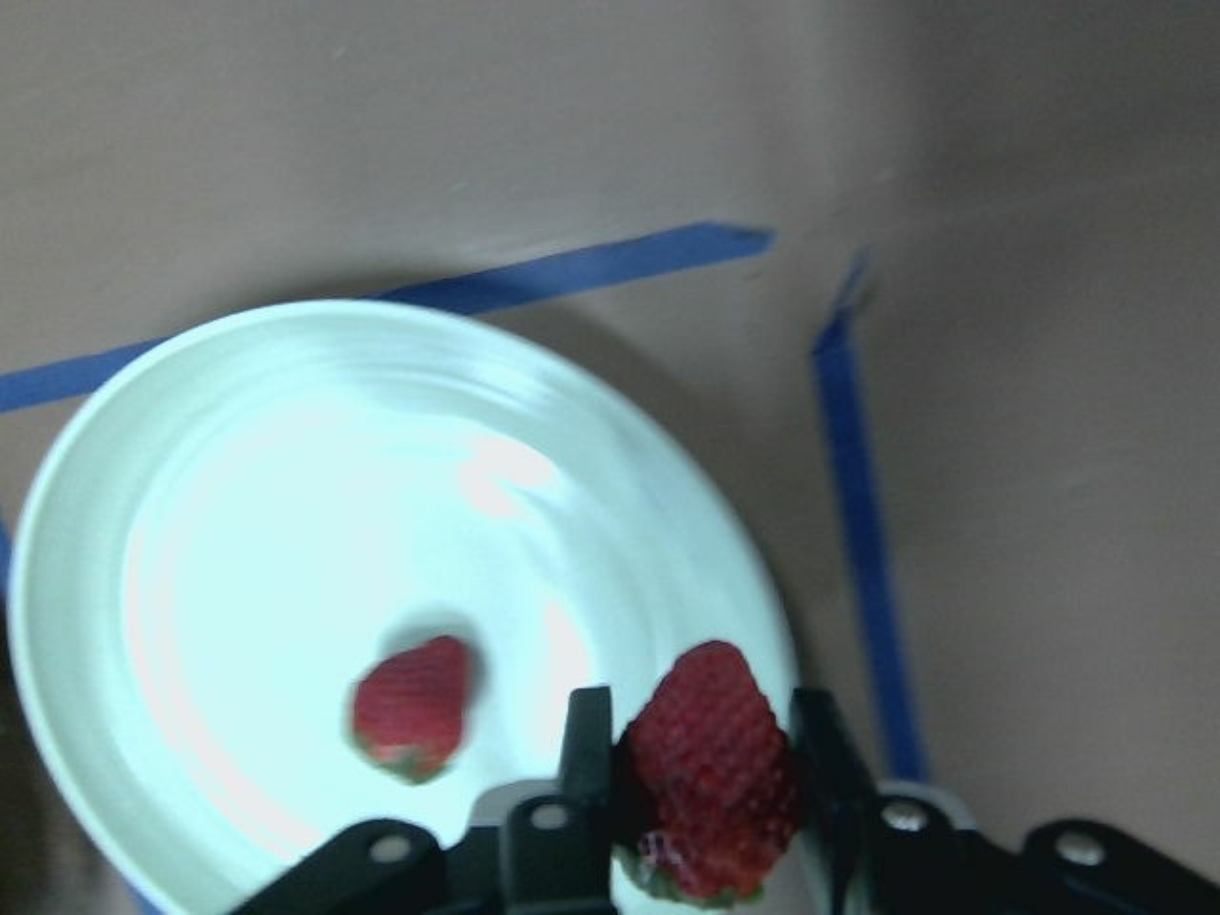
Find the distance between the strawberry at pixel 408,706 and the camera.
224 mm, roughly.
Would you mind estimating how wide the strawberry at pixel 408,706 is?
Maybe 28 mm.
